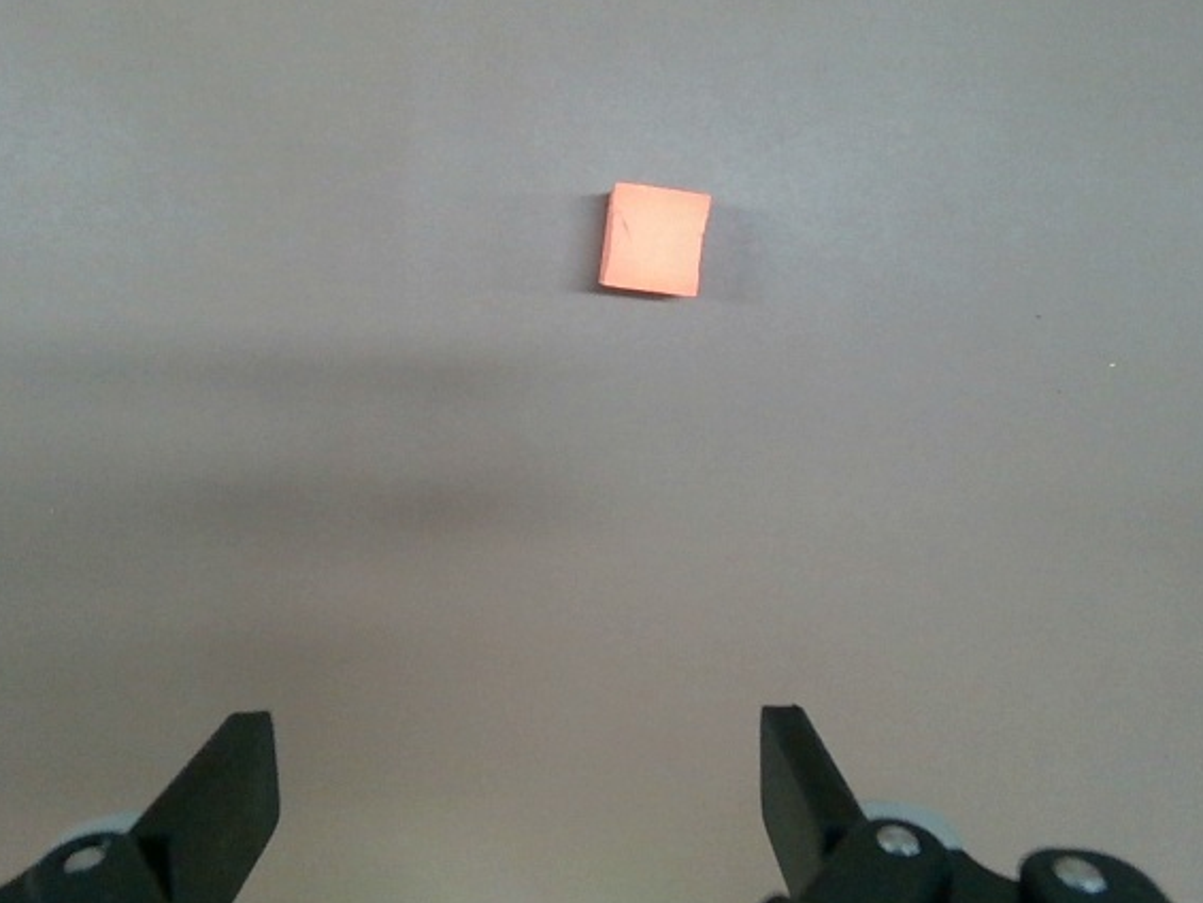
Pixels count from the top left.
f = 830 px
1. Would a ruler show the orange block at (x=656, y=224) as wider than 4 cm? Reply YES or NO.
YES
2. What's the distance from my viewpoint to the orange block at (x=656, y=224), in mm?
Maybe 516 mm.
